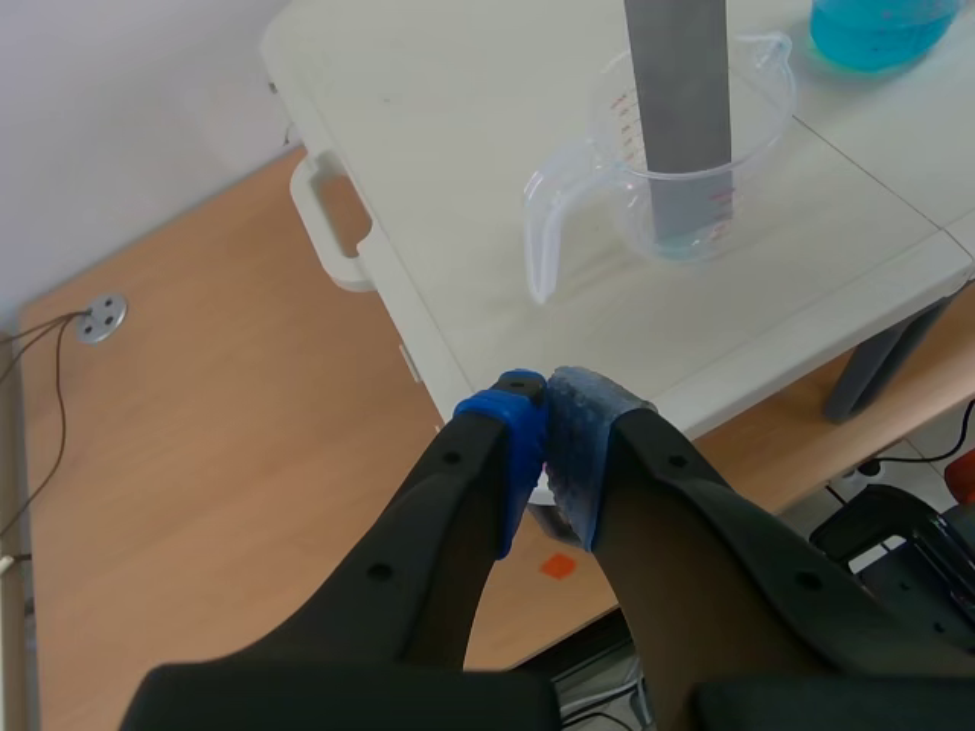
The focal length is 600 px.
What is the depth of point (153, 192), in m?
0.770
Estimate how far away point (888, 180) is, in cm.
32.4
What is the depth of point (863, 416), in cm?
47.5
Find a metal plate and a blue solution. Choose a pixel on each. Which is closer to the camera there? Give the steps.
Metal plate: pixel (107, 311), depth ≈ 75.0 cm
Blue solution: pixel (861, 34), depth ≈ 34.1 cm
Depths: 34.1 < 75.0
Closer: blue solution
